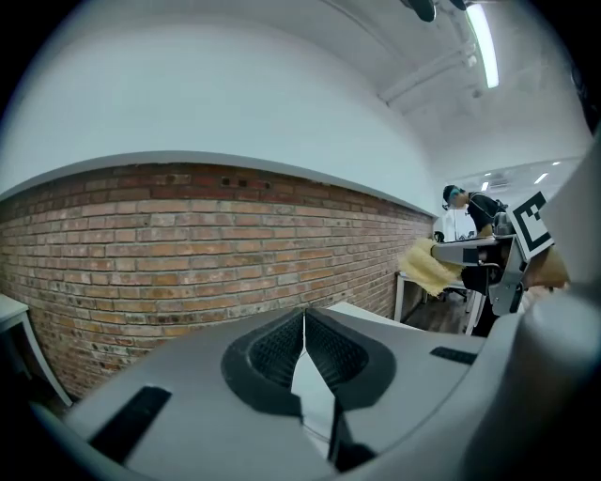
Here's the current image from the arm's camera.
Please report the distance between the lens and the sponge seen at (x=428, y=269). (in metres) 0.185 m
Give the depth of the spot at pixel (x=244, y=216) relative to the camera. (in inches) 23.4 in
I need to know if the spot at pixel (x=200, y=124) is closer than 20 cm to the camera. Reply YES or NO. NO
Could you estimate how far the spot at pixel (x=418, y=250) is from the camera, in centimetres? 19.7 cm
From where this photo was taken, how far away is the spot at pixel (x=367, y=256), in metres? 1.005 m
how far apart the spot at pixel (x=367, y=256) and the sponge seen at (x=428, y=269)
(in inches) 34.3 in
